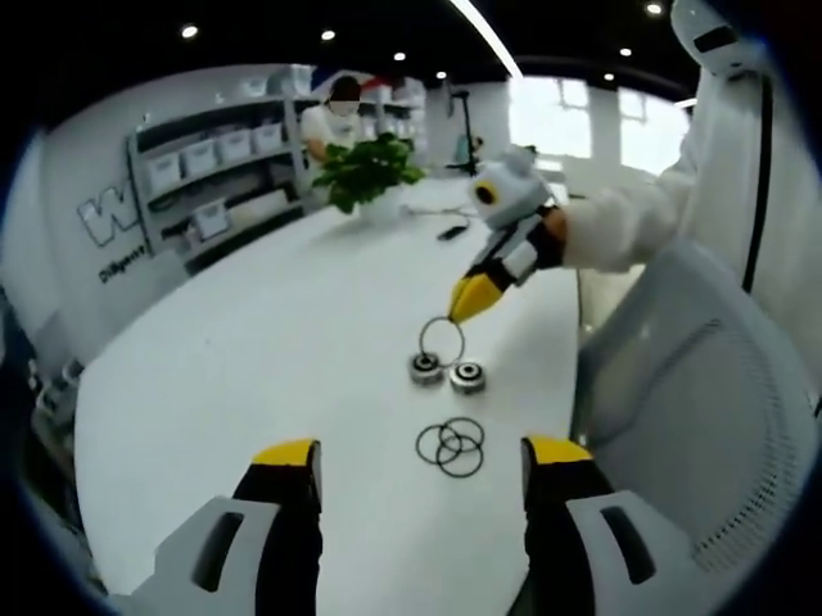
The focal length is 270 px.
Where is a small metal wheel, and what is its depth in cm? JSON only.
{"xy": [466, 375], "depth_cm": 28.5}
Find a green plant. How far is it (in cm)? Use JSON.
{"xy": [357, 173], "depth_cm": 72.4}
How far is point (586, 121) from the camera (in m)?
3.225
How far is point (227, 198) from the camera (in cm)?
203.6
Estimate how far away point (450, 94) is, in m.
1.674
